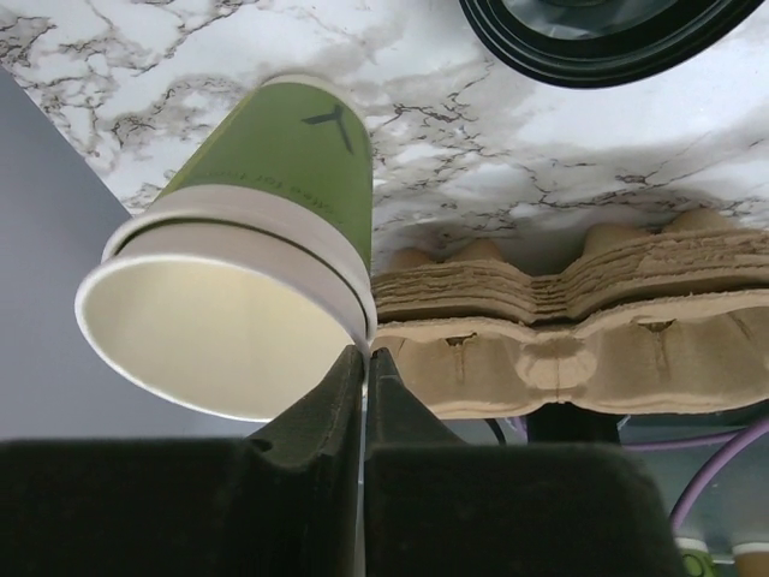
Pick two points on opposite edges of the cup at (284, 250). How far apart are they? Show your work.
True size ≈ 11.4 cm
Opposite edges: (149, 389), (371, 161)
Size in the image = √((371 - 149)² + (389 - 161)²) = 318 px
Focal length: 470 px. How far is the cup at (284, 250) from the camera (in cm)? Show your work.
Distance from the camera = focal length × true size / size in the image = 470 × 11.4 / 318 = 16.8 cm
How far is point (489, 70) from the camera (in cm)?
19.4
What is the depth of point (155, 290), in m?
0.150
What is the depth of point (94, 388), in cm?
29.9
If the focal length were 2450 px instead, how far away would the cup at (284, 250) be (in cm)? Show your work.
Distance from the camera = focal length × true size / size in the image = 2450 × 11.4 / 318 = 87.8 cm
